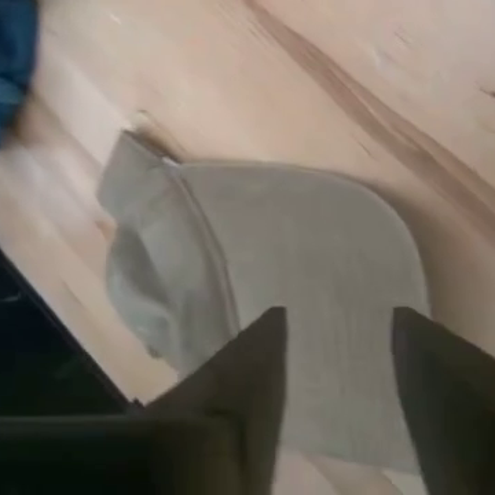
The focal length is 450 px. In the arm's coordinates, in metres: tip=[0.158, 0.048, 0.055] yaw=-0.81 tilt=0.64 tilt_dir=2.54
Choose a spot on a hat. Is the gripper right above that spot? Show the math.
Hat: pixel (264, 294)
Where the gripper would land: (448, 226)
Offset right in the picture ≈ -0.057 m
Offset up in the picture ≈ -0.032 m
Picture right, in the arm's axes = (cos(yaw), sin(yaw)) = (cos(-0.81), sin(-0.81)) = (0.689, -0.724)
Picture up, in the arm's axes = (-sin(yaw), cos(yaw)) = (0.724, 0.689)
Move = offset right × picture right + offset up × picture up = -0.057 × (0.689, -0.724) + (-0.032) × (0.724, 0.689) = (-0.062, 0.019) m
Goal = tip + move = (0.158, 0.048) + (-0.062, 0.019) = (0.096, 0.067) m
Distance to move = √((-0.062)² + 0.019²) = 0.065 m
Lined up (within 0.02 m)? 0.065 ≥ 0.02, so no
